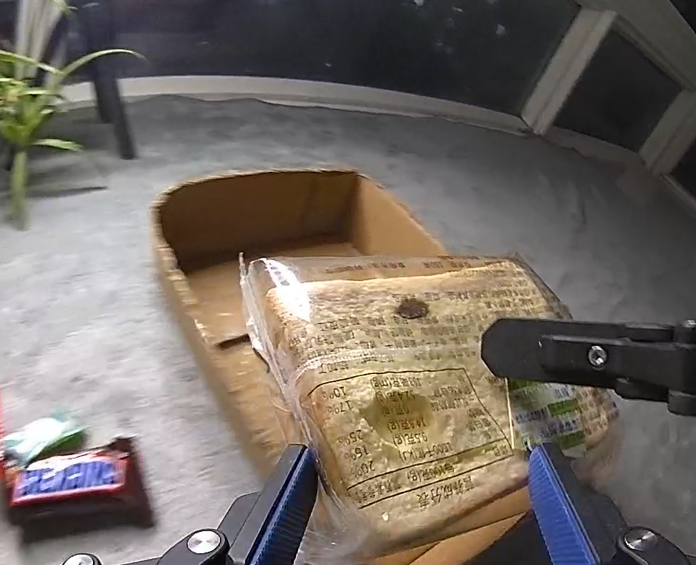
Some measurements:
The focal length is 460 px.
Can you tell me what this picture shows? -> A gripper is at a clear-wrapped, bread-like food package above an open brown box on a grey surface, with small wrapped snacks and a green plant off to the left.
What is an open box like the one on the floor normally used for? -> It is normally used for holding, storing or carrying things.
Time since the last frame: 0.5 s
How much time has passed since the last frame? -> 0.5 seconds
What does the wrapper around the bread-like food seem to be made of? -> It seems to be made of clear plastic with printing on it.
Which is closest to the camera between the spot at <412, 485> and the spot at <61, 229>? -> Pretty sure it's the spot at <412, 485>.
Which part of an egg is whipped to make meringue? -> The egg white
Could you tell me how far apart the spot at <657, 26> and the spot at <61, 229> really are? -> I get 111.8 centimeters.
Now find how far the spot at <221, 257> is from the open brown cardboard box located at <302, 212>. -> Somewhere around 7.1 centimeters.
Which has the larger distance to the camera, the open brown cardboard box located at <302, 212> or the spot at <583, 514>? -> My answer is the open brown cardboard box located at <302, 212>.
